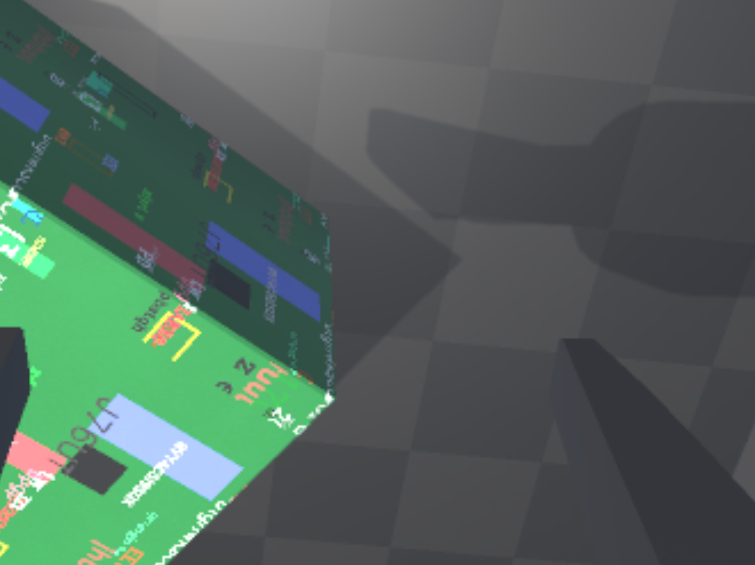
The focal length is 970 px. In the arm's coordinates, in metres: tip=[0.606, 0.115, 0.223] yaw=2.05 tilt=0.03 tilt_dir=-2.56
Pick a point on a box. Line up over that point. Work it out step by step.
Box: at (44, 239)
Going straight down, the gripper lands at: (298, 65)
Gap right in the image ≈ -0.052 m
Gap up in the image ≈ -0.008 m
Image right, in the arm's axes = (cos(yaw), sin(yaw)) = (cos(2.05), sin(2.05)) = (-0.461, 0.887)
Image up, in the arm's axes = (-sin(yaw), cos(yaw)) = (-0.887, -0.461)
Move = gap right × image right + gap up × image up = -0.052 × (-0.461, 0.887) + (-0.008) × (-0.887, -0.461) = (0.031, -0.042) m
New position = tip + move = (0.606, 0.115) + (0.031, -0.042) = (0.637, 0.073) m
Length of the move = √(0.031² + (-0.042)²) = 0.052 m
Lined up before moving (within 0.02 m)? 0.052 ≥ 0.02, so no
